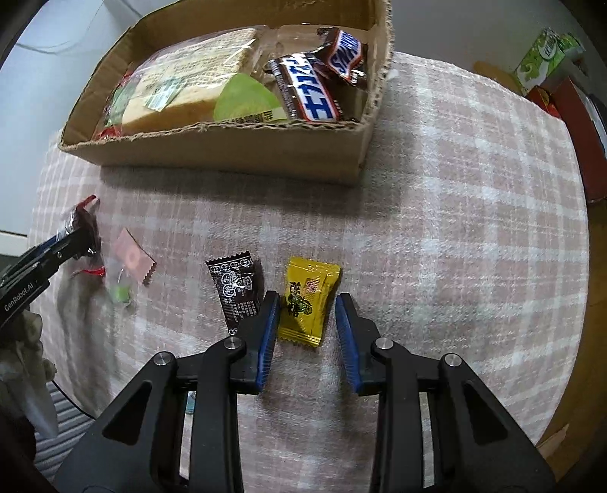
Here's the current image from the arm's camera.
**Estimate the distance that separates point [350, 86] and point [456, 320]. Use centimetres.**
about 15.2 cm

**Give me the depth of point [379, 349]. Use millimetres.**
about 73 mm

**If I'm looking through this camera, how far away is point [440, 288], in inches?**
about 4.7 in

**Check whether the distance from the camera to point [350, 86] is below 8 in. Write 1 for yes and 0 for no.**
1

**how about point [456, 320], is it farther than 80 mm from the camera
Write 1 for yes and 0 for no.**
1

